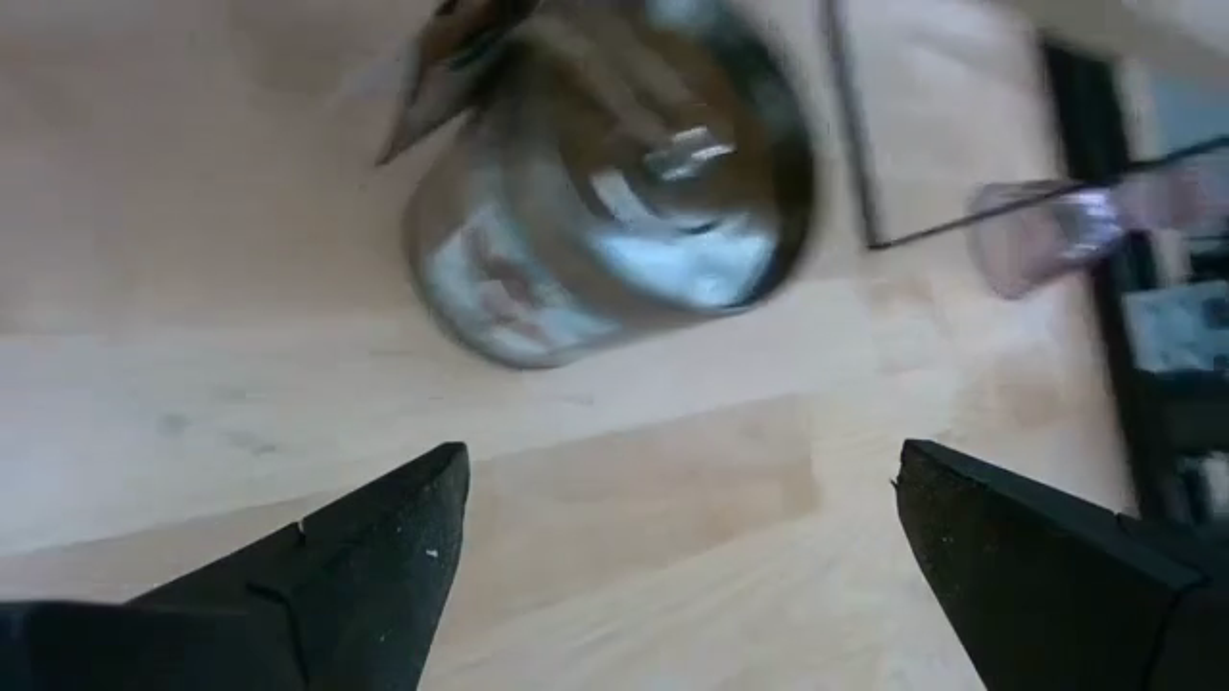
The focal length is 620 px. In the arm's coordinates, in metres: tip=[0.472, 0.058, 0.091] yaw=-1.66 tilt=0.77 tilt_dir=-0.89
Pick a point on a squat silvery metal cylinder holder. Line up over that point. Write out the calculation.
Squat silvery metal cylinder holder: at (611, 212)
Where the gripper would land: (476, 456)
Error right in the image ≈ -0.010 m (measured in the arm's xy plane; from this camera angle, the point appears right of the landing spot)
Error up in the image ≈ 0.045 m
Image right, in the arm's axes = (cos(yaw), sin(yaw)) = (cos(-1.66), sin(-1.66)) = (-0.089, -0.996)
Image up, in the arm's axes = (-sin(yaw), cos(yaw)) = (0.996, -0.089)
Move = error right * image right + error up * image up = -0.010 * (-0.089, -0.996) + 0.045 * (0.996, -0.089) = (0.046, 0.006) m
Goal = tip + move = (0.472, 0.058) + (0.046, 0.006) = (0.518, 0.064) m
Length of the move = sqrt(0.046^2 + 0.006^2) = 0.046 m
Already lined up (within 0.02 m)? 0.046 >= 0.02, so no
